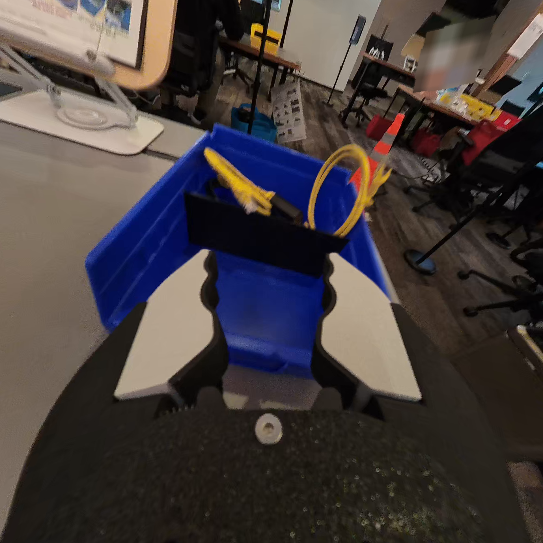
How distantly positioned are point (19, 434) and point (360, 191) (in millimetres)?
352

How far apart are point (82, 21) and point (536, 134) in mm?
2647

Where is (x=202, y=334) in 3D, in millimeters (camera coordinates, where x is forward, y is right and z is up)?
(75, -23, -21)

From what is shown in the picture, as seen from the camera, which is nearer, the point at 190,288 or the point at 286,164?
the point at 190,288

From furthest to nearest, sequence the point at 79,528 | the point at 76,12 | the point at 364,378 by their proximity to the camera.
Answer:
the point at 76,12 > the point at 364,378 > the point at 79,528

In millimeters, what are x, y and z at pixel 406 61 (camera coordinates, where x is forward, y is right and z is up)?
(3179, 1888, 2930)

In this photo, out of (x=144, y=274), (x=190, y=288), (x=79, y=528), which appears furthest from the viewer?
(x=144, y=274)

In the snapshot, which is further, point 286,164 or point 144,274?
point 286,164

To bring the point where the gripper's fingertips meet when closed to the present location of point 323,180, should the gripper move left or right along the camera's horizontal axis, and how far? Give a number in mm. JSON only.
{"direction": "right", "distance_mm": 79}

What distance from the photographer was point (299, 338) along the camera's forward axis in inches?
10.06

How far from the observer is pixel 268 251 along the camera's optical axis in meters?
0.295

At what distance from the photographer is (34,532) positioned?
3.9cm

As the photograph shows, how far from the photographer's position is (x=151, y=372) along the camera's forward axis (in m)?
0.064

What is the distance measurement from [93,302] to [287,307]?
0.200 metres

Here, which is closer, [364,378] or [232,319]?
[364,378]

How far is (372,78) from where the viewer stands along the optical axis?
3510 millimetres

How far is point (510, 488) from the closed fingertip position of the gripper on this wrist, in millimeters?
121

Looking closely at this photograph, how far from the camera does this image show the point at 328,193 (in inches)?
14.52

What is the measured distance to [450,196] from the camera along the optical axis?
2.432 metres

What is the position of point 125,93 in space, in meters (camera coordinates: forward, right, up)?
(2.165, -1.385, 1.694)

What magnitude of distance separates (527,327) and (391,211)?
145.6cm

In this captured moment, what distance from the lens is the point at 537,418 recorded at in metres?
0.808

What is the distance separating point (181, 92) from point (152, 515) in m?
1.948

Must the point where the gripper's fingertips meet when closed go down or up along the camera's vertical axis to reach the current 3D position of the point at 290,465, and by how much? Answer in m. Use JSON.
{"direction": "down", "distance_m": 0.048}

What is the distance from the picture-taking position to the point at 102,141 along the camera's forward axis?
0.389 metres

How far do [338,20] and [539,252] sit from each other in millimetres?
5586

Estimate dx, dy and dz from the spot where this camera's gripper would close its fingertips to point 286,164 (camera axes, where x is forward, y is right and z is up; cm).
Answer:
(20.7, 2.3, 15.4)
